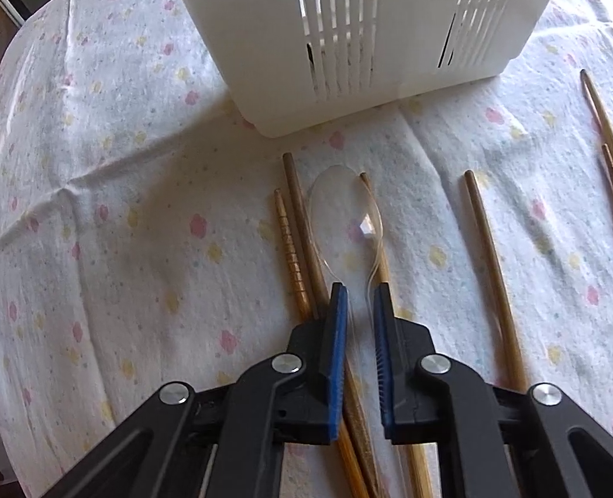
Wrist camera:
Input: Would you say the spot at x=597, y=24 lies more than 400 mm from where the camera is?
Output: no
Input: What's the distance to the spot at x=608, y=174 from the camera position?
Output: approx. 129 mm
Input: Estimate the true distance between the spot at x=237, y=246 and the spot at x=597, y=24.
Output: approx. 263 mm
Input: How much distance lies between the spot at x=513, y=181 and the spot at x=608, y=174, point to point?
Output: approx. 59 mm
